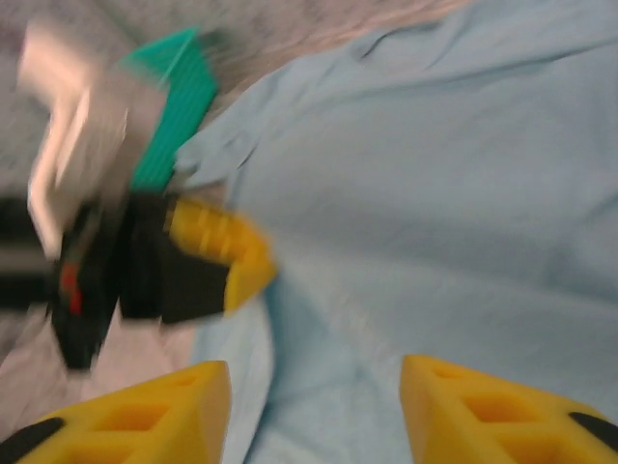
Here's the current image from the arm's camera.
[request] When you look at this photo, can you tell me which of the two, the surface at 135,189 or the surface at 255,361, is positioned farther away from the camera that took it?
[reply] the surface at 255,361
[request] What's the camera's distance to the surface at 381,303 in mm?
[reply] 326 mm
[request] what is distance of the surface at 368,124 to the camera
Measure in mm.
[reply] 443 mm
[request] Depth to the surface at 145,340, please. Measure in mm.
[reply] 459 mm
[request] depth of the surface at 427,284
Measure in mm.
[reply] 313 mm
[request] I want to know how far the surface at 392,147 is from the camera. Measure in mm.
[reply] 406 mm
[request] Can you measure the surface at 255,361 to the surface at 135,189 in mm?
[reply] 229 mm
